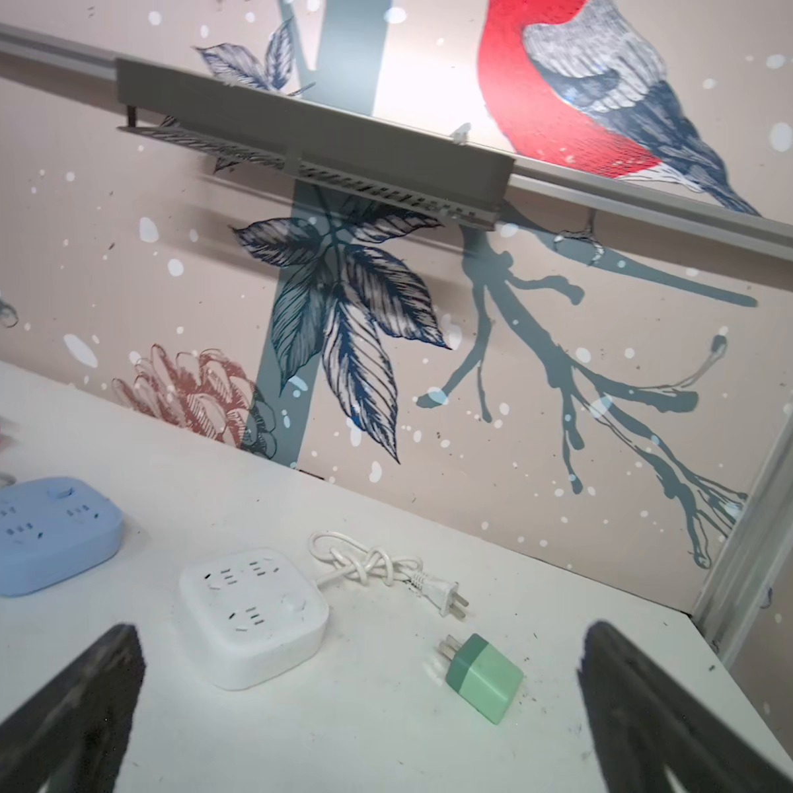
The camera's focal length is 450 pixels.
> If this photo were flipped upside down, would the blue socket cube at [36, 532] appear below the loose green plug at [485, 676]?
yes
> From the camera's perspective, is 'to the right of the blue socket cube at [36, 532]' a wrong description of where the loose green plug at [485, 676] is?
no
> After rotating the image 360 degrees, does the loose green plug at [485, 676] appear to the left of the blue socket cube at [36, 532]?
no
